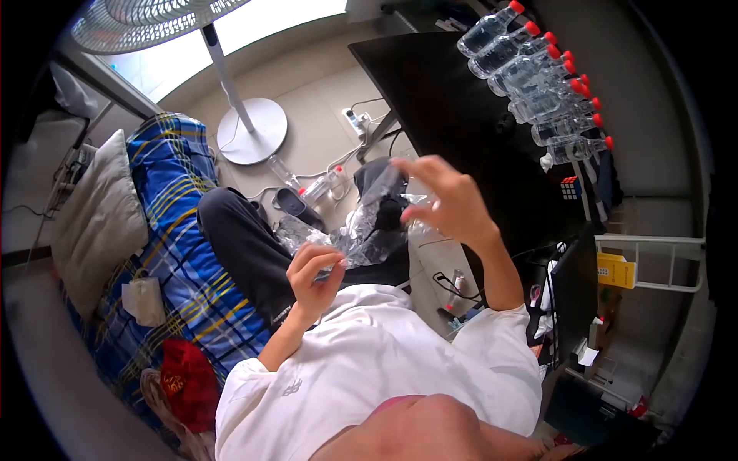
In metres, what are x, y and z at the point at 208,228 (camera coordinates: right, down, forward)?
(-0.344, -0.039, 0.450)

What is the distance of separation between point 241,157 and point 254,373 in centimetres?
92.5

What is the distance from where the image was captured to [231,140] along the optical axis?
89.7 centimetres

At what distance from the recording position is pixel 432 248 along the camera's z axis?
122.2cm

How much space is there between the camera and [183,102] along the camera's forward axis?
1018 mm

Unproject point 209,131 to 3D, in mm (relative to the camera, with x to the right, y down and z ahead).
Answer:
(-1130, -845, 1331)

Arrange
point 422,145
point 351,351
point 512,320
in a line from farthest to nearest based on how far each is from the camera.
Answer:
point 422,145 > point 351,351 > point 512,320

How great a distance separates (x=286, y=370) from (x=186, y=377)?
467mm

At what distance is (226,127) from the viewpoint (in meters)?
0.880

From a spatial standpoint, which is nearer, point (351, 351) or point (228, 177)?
point (351, 351)

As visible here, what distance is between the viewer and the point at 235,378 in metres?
0.366

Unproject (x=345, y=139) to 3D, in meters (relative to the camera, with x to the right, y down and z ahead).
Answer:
(-0.082, -0.522, 1.080)

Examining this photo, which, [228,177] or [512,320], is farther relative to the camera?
[228,177]

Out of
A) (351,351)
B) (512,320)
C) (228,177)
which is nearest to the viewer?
(512,320)

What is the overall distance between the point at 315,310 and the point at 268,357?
167mm

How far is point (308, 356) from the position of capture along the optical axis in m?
0.413

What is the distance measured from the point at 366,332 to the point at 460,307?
95.3 cm

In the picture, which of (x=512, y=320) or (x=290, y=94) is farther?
(x=290, y=94)

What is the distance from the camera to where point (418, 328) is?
507 mm

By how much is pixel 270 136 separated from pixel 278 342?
935 millimetres

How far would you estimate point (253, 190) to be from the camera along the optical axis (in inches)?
39.60

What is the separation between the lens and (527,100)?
0.415m

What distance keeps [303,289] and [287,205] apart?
2.644 ft
